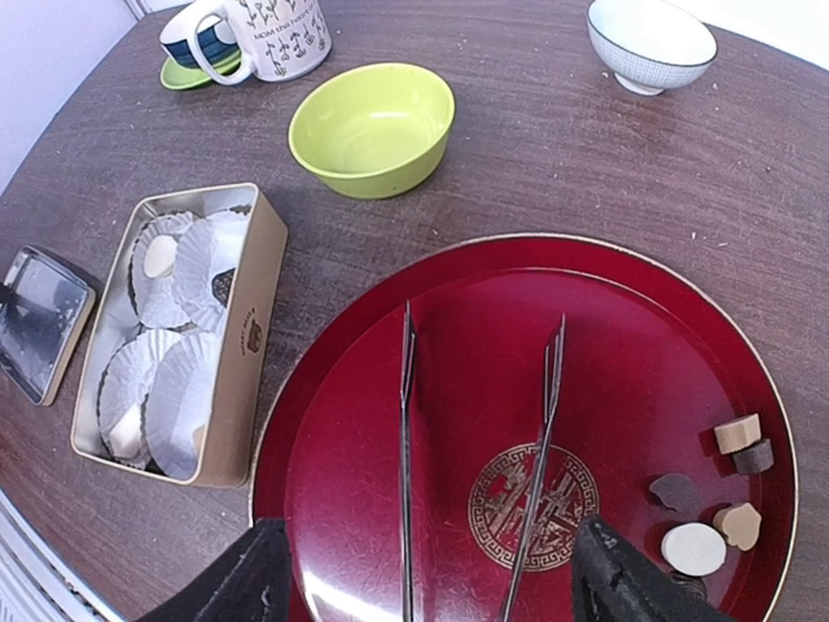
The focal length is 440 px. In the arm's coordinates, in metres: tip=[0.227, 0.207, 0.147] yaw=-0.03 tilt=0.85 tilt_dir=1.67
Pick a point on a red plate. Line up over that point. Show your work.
Red plate: pixel (661, 368)
Going straight down, the gripper lands at: (466, 517)
Offset right in the image ≈ 0.117 m
Offset up in the image ≈ 0.073 m
Image right, in the arm's axes = (cos(yaw), sin(yaw)) = (cos(-0.03), sin(-0.03)) = (1.000, -0.030)
Image up, in the arm's axes = (-sin(yaw), cos(yaw)) = (0.030, 1.000)
Move = offset right * image right + offset up * image up = 0.117 * (1.000, -0.030) + 0.073 * (0.030, 1.000) = (0.119, 0.069) m
Target = tip + move = (0.227, 0.207) + (0.119, 0.069) = (0.346, 0.276) m
Length of the move = sqrt(0.119^2 + 0.069^2) = 0.138 m
Lined up to begin with (within 0.02 m)? 0.138 >= 0.02, so no
